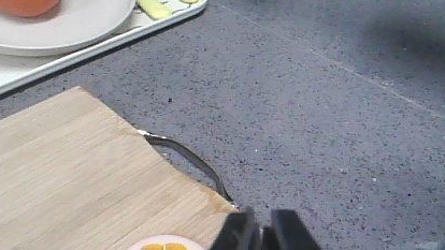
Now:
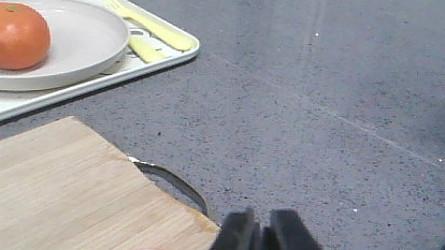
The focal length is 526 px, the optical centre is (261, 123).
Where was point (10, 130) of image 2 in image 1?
[16, 102]
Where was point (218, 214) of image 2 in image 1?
[233, 189]
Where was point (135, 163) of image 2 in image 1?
[146, 137]
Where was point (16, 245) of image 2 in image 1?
[30, 233]
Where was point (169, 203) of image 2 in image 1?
[182, 182]
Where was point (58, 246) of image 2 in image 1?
[72, 233]
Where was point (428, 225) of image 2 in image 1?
out of view
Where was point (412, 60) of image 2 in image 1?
[434, 3]
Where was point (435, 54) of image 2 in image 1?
out of view
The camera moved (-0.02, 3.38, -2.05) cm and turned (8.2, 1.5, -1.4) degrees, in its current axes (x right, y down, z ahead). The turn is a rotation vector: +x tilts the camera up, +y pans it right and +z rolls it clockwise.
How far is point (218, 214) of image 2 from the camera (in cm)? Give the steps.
In image 1: (233, 189)
Lens distortion: small
With the camera's turn undone = (233, 189) rotated by (-8.2, -1.5, 1.4) degrees = (216, 267)
Shift in y = 267 - 214 = 53 px
Pixels from centre = 267 - 123 = 144 px
Depth = (focal length × move down - pixels from centre × move ahead) / shift = (526 × 3.38 - 144 × (-2.05)) / 53 = (1777.88 - (-295.2)) / 53 = 2073.08 / 53 = 39.1 cm
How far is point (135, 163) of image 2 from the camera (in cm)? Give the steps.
In image 1: (146, 137)
Lens distortion: small
With the camera's turn undone = (146, 137) rotated by (-8.2, -1.5, 1.4) degrees = (129, 210)
Shift in y = 210 - 163 = 47 px
Pixels from centre = 210 - 123 = 87 px
Depth = (focal length × move down - pixels from centre × move ahead) / shift = (526 × 3.38 - 87 × (-2.05)) / 47 = (1777.88 - (-178.35)) / 47 = 1956.23 / 47 = 41.6 cm
